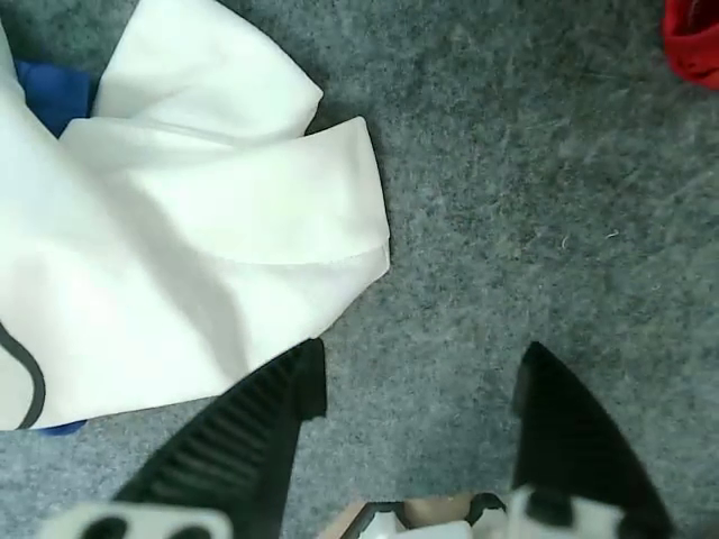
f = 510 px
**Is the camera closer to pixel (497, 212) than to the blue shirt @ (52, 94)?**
No

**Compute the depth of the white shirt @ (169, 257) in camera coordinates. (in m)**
Somewhere near 0.159 meters.

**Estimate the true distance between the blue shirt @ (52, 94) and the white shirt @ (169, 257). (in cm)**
6.0 centimeters

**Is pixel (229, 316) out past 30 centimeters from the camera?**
No

